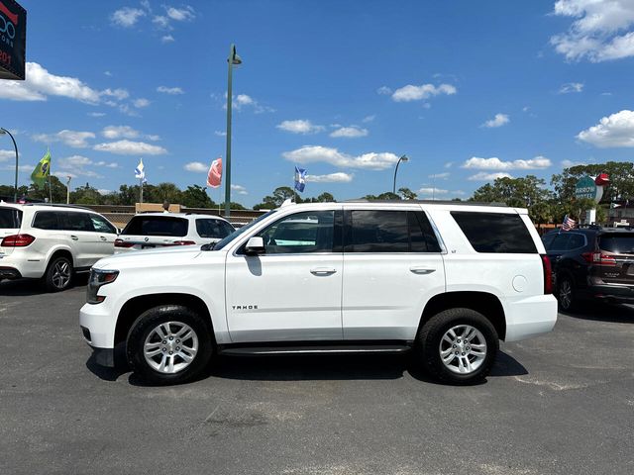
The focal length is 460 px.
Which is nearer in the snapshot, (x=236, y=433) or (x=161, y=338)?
(x=236, y=433)

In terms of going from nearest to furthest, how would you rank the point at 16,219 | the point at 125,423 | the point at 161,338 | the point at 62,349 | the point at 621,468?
the point at 621,468 < the point at 125,423 < the point at 161,338 < the point at 62,349 < the point at 16,219

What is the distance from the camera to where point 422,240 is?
16.2ft

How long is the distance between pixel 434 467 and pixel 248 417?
1.63 metres

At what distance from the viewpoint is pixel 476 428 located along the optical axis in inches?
152

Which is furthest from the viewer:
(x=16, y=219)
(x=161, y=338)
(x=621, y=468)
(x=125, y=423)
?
(x=16, y=219)

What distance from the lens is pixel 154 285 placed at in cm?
457

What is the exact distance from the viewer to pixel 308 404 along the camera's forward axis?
4.30m

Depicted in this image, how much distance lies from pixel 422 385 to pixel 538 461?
159 cm

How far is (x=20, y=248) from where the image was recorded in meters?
9.22

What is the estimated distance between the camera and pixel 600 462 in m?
3.34

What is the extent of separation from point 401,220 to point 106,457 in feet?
11.3

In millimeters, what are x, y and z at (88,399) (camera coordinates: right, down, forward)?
(-2146, 1522, 4340)

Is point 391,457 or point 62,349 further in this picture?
point 62,349

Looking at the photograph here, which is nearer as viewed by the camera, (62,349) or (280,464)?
(280,464)

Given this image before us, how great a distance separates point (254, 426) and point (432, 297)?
7.21 ft

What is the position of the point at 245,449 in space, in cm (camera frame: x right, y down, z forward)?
(-54, 159, 346)

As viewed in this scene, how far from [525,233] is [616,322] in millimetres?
4950

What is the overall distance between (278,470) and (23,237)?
27.7 feet

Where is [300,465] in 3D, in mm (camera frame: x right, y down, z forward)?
(-115, 1606, 3248)

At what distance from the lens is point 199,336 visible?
4.70 metres

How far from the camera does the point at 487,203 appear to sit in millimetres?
5277

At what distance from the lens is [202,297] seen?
462 centimetres
